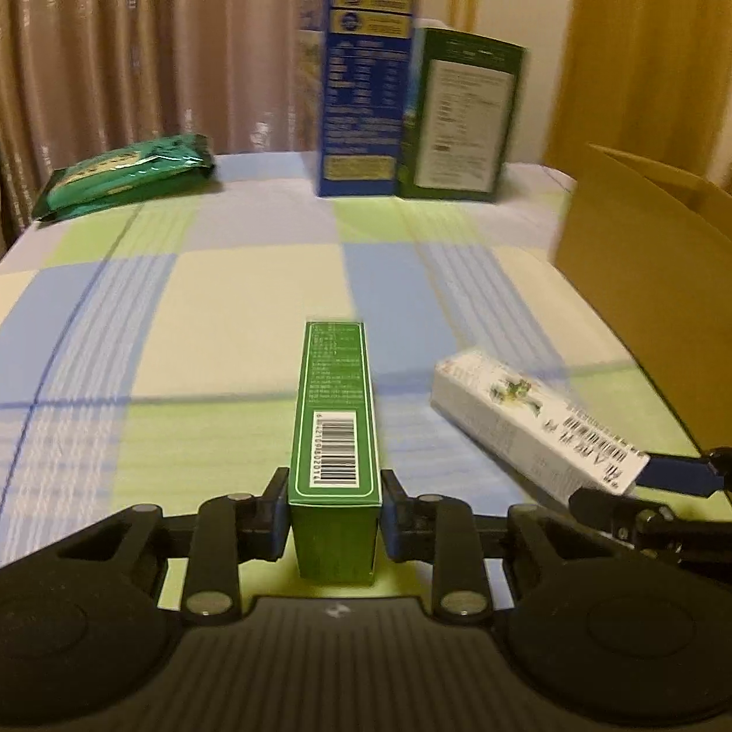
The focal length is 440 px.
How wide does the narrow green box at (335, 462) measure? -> I'd estimate 0.029m.
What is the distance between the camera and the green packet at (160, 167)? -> The depth is 0.418m.
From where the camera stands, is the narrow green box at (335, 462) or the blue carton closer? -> The narrow green box, I think.
